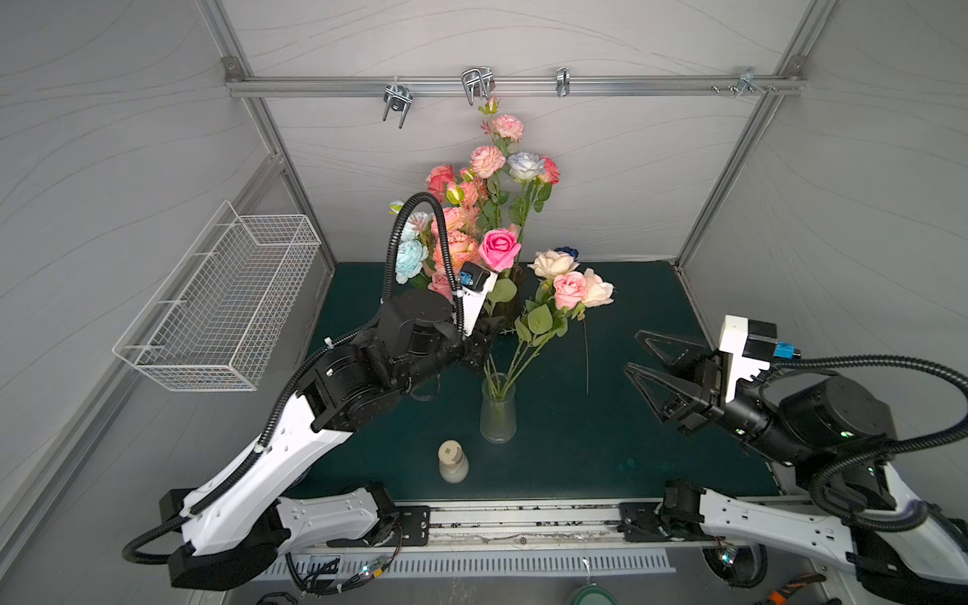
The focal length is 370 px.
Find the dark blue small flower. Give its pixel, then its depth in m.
(565, 249), 1.229 m
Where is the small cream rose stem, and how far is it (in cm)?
(547, 264), 65.2 cm
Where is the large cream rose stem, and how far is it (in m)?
(598, 293), 0.616 m
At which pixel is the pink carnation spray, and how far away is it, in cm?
(474, 189), 80.2 cm
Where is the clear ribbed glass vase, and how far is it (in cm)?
(497, 424), 88.0 cm
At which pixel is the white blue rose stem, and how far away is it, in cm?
(523, 167), 77.3 cm
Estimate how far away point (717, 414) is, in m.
0.387
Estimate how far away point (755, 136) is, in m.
0.926
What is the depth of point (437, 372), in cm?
44.8
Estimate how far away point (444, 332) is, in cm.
38.6
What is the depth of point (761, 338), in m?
0.361
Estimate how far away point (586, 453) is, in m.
0.859
